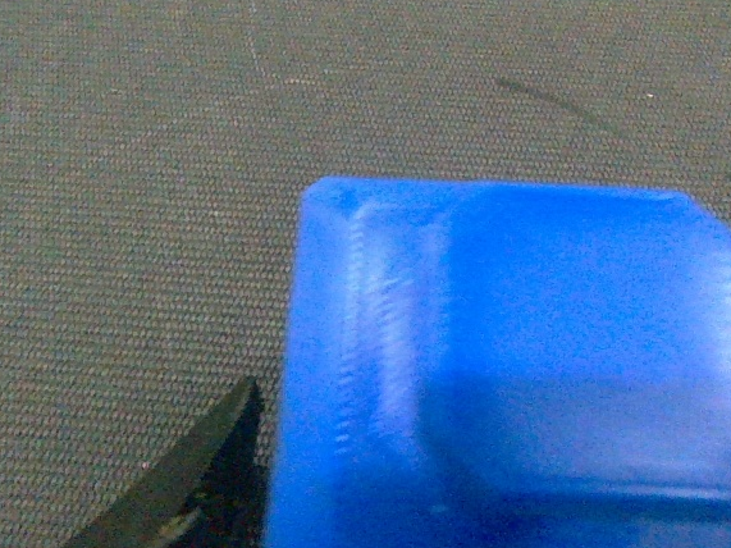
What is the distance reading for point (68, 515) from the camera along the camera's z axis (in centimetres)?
10.6

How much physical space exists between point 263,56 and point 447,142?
0.209ft

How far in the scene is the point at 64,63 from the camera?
15.9 cm

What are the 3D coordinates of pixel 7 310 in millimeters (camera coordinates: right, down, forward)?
(-87, 9, 125)

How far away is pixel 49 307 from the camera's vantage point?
12.5 centimetres

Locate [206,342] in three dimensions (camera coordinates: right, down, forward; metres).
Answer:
(-0.037, 0.016, 0.121)

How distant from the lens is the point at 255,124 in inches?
5.85

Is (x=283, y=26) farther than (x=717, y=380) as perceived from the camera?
Yes

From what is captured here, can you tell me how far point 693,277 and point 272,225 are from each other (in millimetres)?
99

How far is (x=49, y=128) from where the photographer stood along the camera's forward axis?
0.486 feet

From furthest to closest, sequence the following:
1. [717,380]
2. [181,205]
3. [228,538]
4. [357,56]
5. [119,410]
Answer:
[357,56]
[181,205]
[119,410]
[228,538]
[717,380]

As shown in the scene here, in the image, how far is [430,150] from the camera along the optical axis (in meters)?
0.144

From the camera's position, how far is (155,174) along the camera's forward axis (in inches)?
5.56

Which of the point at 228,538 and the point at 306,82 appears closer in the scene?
the point at 228,538

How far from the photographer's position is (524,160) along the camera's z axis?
143 mm

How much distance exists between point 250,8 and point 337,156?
67mm

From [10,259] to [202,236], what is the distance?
1.90 inches

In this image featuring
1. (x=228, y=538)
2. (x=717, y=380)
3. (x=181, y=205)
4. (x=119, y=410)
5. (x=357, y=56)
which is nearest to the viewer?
(x=717, y=380)

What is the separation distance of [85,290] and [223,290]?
0.112 feet

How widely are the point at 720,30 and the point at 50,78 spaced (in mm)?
210

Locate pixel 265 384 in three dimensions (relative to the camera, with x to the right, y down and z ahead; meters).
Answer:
(-0.022, 0.025, 0.115)

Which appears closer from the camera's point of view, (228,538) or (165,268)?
(228,538)

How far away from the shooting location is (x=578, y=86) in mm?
155
